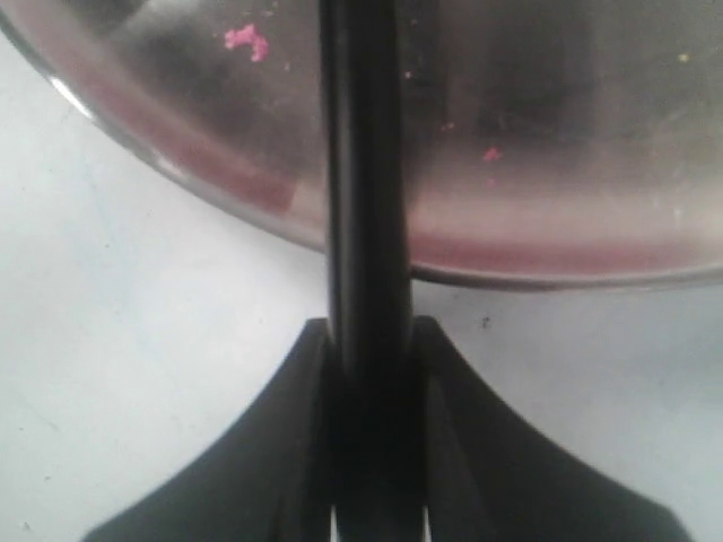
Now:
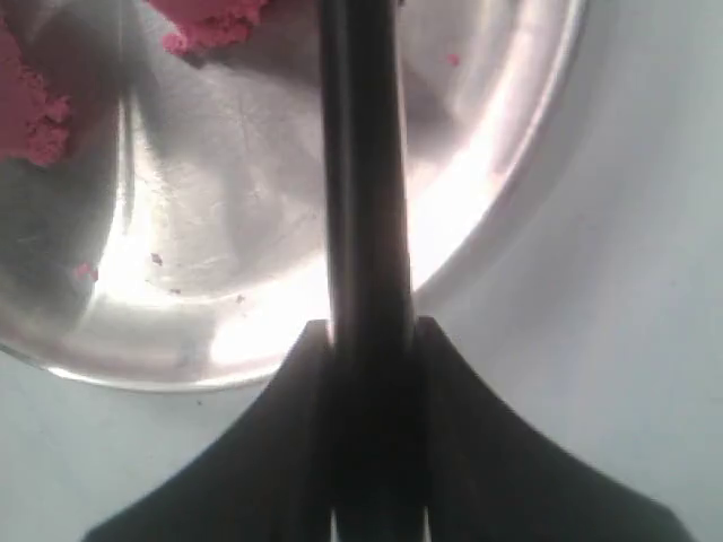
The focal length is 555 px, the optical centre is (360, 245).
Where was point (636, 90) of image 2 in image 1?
out of view
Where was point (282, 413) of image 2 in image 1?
on the gripper
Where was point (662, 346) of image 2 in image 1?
out of view
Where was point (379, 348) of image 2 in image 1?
moved
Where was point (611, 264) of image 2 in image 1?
out of view
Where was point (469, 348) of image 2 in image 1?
out of view
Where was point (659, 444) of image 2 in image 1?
out of view
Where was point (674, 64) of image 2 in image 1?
out of view
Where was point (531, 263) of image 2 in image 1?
out of view
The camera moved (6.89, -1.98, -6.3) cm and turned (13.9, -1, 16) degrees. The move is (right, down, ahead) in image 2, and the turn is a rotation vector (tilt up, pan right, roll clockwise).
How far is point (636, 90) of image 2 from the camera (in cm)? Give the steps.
Match in image 1: out of view, so can't triangulate
Depth: about 14.1 cm
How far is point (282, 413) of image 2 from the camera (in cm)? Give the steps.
Match in image 1: it moves with the camera, so can't triangulate
Depth: about 8.3 cm
